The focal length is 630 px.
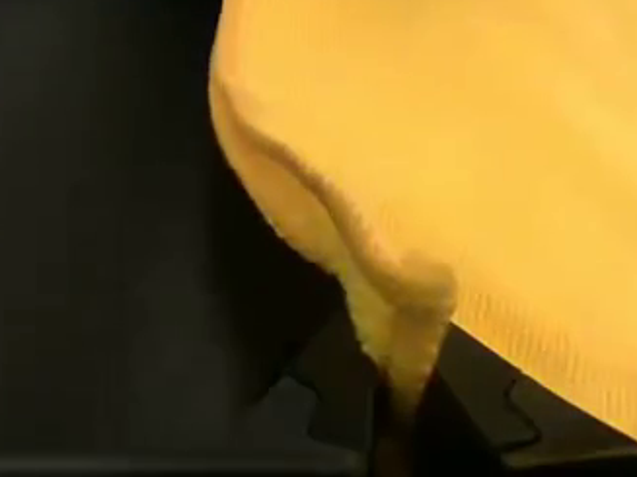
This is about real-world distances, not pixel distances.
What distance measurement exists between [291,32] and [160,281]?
0.275 ft

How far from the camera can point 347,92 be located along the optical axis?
0.580 feet

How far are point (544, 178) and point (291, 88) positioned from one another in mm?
74

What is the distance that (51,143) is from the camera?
158mm

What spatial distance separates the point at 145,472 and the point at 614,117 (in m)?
0.185

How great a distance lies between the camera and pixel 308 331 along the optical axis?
0.146 m

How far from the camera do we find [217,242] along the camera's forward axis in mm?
153

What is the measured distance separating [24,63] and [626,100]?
0.572 feet

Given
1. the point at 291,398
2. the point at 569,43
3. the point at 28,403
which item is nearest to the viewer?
the point at 291,398

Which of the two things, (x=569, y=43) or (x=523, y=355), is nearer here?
(x=523, y=355)

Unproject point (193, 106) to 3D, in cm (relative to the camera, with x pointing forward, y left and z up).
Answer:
(17.0, 3.4, 3.6)

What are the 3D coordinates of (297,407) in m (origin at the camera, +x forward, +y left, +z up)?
(0.067, 0.002, -0.018)

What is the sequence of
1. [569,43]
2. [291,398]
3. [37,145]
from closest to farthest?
[291,398]
[37,145]
[569,43]

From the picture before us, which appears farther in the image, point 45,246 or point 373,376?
point 45,246

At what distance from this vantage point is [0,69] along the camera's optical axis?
0.543ft

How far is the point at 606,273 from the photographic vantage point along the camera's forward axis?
0.523 ft

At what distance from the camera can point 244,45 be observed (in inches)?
6.89

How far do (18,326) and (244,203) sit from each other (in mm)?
58

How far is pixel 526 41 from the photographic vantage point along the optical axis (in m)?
0.195

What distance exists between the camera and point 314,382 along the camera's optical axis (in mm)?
73

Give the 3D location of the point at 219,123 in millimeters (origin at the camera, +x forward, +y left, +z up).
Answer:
(165, 26, 30)

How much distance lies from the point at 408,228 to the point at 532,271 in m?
0.033

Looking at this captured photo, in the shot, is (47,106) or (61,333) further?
(47,106)
